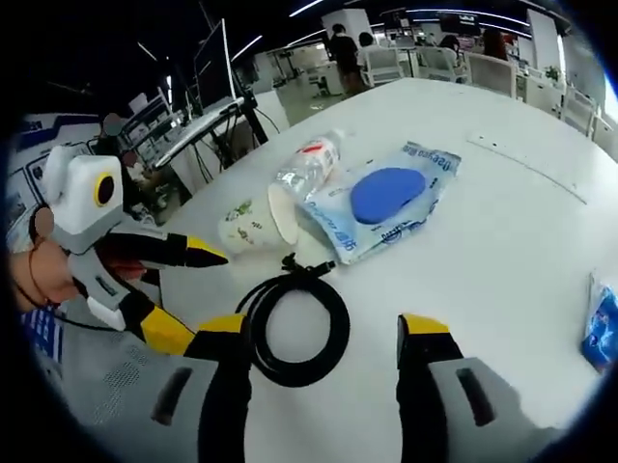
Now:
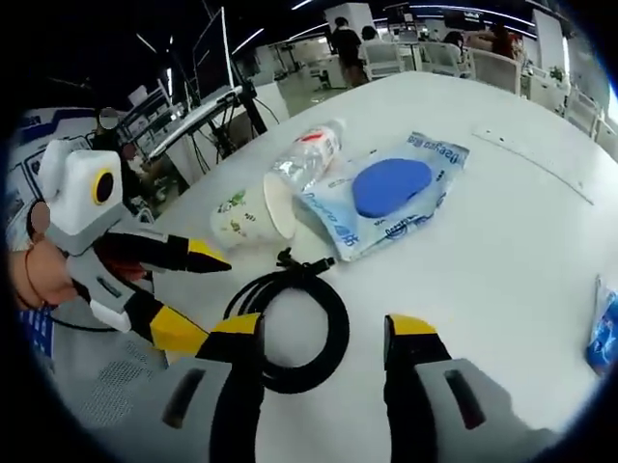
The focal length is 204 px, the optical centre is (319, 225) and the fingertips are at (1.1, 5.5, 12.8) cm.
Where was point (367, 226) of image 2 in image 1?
[364, 232]
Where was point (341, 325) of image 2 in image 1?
[342, 324]
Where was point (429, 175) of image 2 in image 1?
[423, 182]
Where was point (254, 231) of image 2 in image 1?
[260, 238]
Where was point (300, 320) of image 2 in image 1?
[304, 320]
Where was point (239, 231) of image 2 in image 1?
[247, 238]
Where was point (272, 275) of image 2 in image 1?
[278, 278]
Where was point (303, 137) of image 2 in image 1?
[304, 148]
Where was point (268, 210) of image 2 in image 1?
[274, 219]
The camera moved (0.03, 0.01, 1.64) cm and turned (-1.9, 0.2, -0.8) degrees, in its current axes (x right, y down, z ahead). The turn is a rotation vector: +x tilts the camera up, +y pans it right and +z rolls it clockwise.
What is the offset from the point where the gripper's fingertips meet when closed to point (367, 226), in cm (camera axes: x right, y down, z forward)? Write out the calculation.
Same point in image 1: (364, 232)
Lens distortion: small
Corrected for the turn = (364, 232) rotated by (1.9, -0.2, 0.8) degrees = (363, 226)
Shift in x = 363 - 367 = -4 px, too small to triangulate
Estimated depth ≈ 19.2 cm
Right of the camera = (x - centre x) · depth / focal length = (367 - 319) · 19.2 / 204 = 4.5 cm
Down from the camera = (y - centre y) · depth / focal length = (226 - 225) · 19.2 / 204 = 0.1 cm
Offset = (right, down, depth) - fingertips = (4.5, 0.1, 19.2) - (1.1, 5.5, 12.8) = (3.4, -5.4, 6.4) cm
Between the fingers? no
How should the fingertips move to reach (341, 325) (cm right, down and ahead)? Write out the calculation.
Same point in image 1: (342, 324)
Lens distortion: small
Corrected for the turn = (342, 324) rotated by (1.9, -0.2, 0.8) degrees = (340, 316)
Shift in y = 316 - 325 = -9 px, too small to triangulate
Estimated depth ≈ 14.1 cm
Right of the camera ≈ 1.7 cm
Down from the camera ≈ 7.6 cm
Offset = (right, down, depth) - fingertips = (1.7, 7.6, 14.1) - (1.1, 5.5, 12.8) = (0.6, 2.1, 1.3) cm
Between the fingers? no
